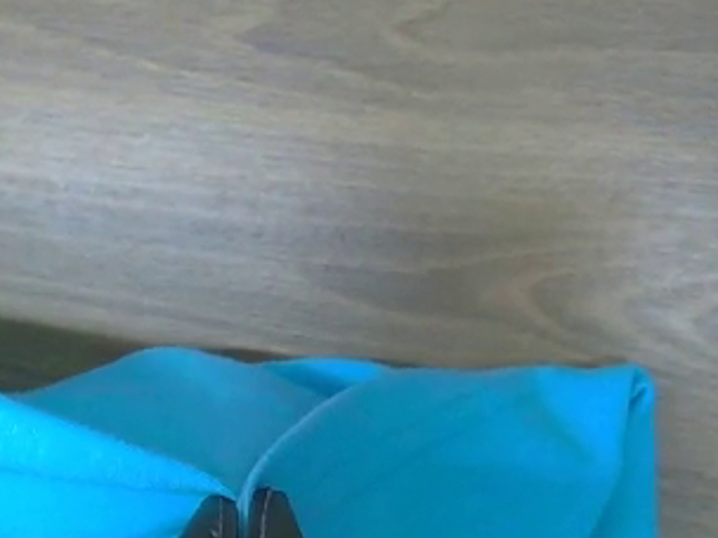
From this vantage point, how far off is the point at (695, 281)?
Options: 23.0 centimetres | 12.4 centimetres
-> 23.0 centimetres
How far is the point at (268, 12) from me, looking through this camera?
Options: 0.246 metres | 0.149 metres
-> 0.246 metres
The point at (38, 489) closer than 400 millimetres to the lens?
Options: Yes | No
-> Yes
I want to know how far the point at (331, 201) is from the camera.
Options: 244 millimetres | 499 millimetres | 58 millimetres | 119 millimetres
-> 244 millimetres
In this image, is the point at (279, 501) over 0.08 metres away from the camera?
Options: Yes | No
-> Yes
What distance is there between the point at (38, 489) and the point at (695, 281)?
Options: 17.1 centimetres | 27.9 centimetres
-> 17.1 centimetres
